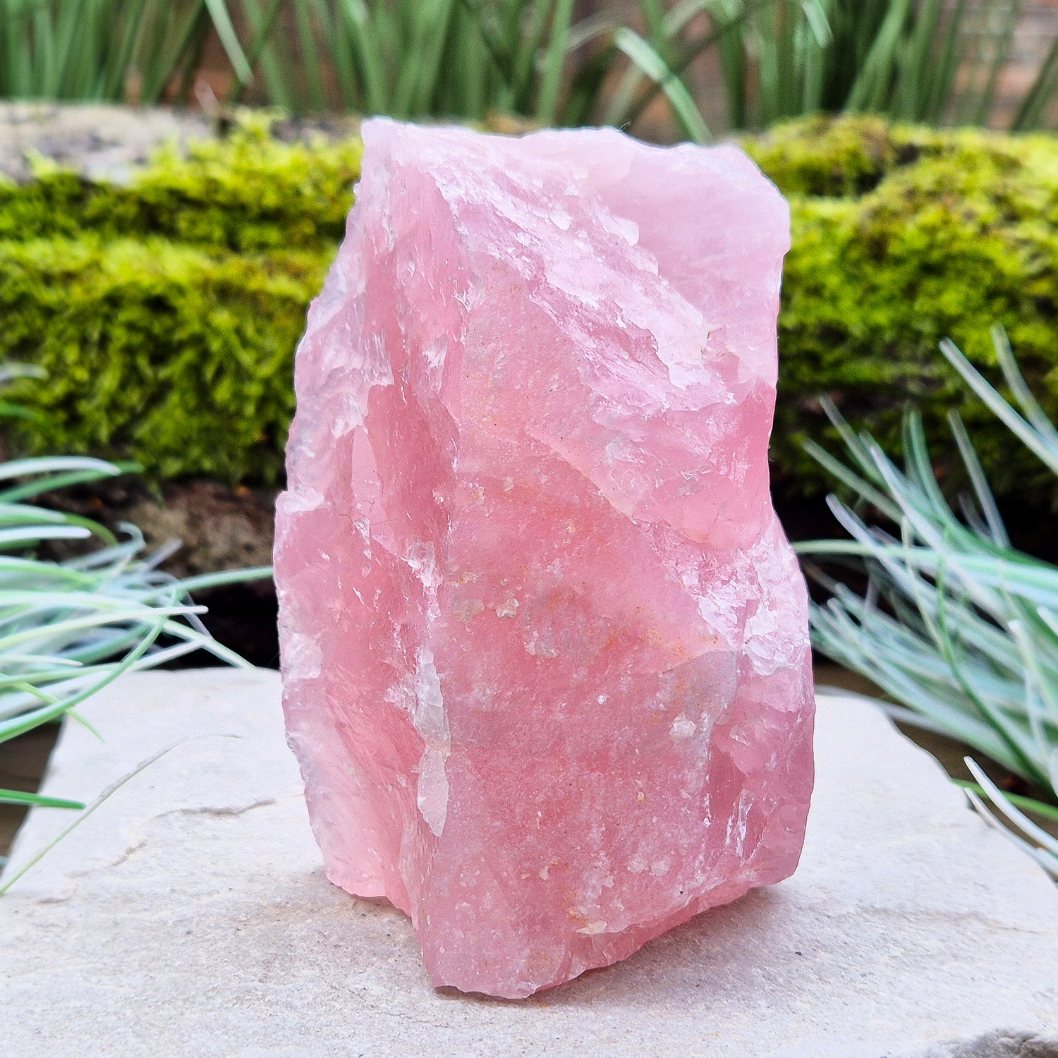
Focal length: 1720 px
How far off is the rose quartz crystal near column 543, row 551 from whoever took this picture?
about 255mm
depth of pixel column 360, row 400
about 276mm
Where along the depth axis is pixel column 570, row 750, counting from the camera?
about 261mm
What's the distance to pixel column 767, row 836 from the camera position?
about 284mm
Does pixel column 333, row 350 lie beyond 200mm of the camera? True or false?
true
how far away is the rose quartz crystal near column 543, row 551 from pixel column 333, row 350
about 55mm
